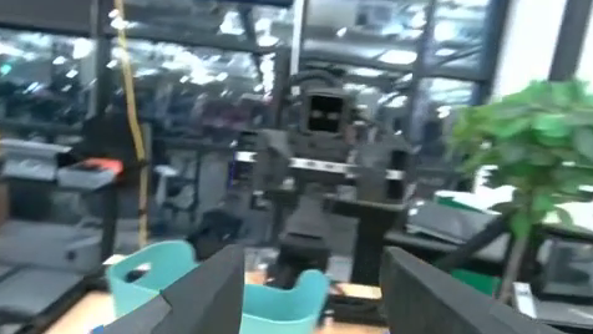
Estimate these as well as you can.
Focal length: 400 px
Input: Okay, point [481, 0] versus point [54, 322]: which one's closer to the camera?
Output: Point [54, 322]
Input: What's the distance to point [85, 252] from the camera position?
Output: 282 cm
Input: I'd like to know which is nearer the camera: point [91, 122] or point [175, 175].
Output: Point [91, 122]
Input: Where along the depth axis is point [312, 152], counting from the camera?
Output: 46 cm
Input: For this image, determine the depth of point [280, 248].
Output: 66 cm
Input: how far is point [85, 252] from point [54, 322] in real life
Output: 260 cm
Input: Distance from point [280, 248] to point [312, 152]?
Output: 25 cm
